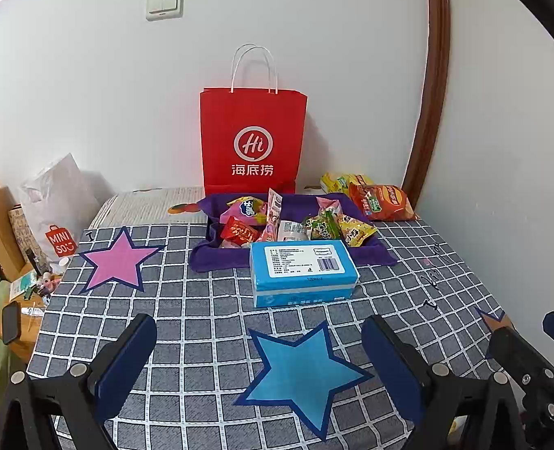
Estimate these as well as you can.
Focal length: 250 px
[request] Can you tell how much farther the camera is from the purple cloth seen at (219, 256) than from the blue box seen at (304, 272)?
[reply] approx. 5.3 cm
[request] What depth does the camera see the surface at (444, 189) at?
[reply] approx. 68.6 cm
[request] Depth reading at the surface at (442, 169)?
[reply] approx. 68.1 cm
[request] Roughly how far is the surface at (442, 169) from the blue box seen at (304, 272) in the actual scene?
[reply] approx. 66.3 cm
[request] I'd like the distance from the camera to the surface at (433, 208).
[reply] approx. 74.6 cm
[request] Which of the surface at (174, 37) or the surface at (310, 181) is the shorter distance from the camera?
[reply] the surface at (174, 37)
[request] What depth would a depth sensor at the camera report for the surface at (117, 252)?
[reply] approx. 41.1 cm
